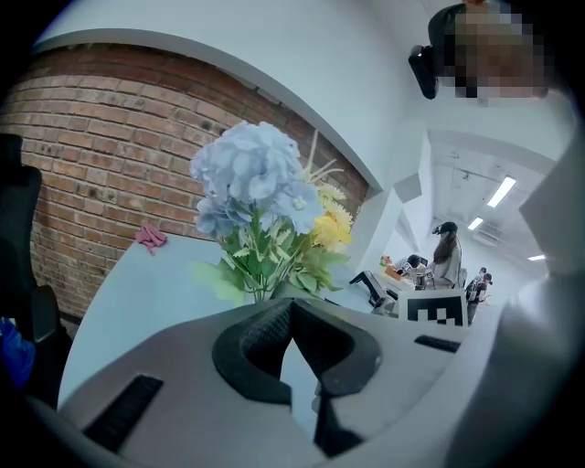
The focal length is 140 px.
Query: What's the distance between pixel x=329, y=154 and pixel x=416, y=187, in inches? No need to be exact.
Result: 33 inches
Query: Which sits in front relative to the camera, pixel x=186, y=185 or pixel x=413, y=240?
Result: pixel x=186, y=185
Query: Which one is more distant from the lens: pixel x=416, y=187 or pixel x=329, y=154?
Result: pixel x=416, y=187
